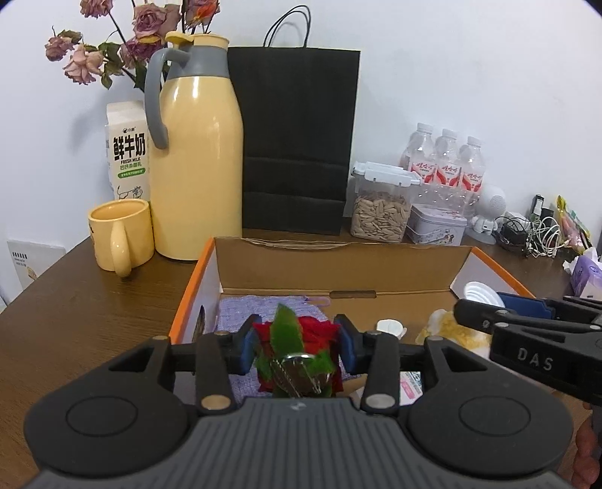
[INFO] the point at (239, 145) depth: 37.0 cm.
[INFO] viewer distance to the point at (441, 86): 47.6 cm.
[INFO] viewer distance to the point at (246, 274): 30.7 cm.
[INFO] the point at (306, 20)–the point at (228, 401) distance: 62.2 cm.
[INFO] the point at (505, 98) range from camera: 46.6 cm.
[INFO] measured distance the point at (239, 145) to the point at (505, 98): 63.0 cm.
[INFO] deeper object, the point at (306, 20) vs the point at (192, 286): The point at (306, 20).
